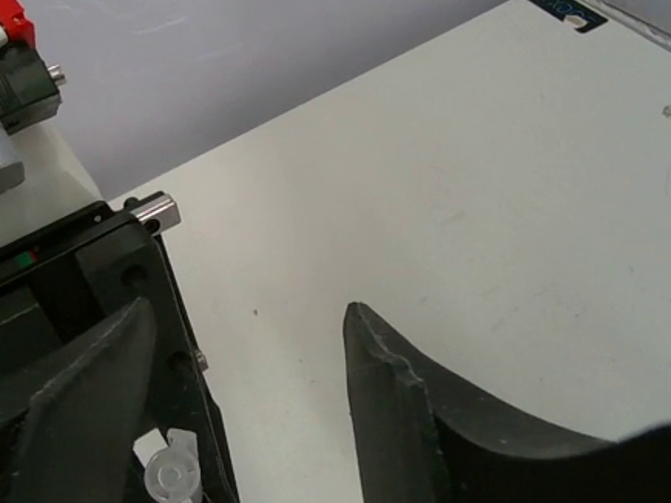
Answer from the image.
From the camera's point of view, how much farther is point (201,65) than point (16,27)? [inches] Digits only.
22.0

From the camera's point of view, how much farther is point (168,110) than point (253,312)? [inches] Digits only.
5.8

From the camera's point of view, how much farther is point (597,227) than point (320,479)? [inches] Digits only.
3.2

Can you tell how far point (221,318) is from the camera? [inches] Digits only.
22.3

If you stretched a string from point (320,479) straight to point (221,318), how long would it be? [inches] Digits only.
7.2

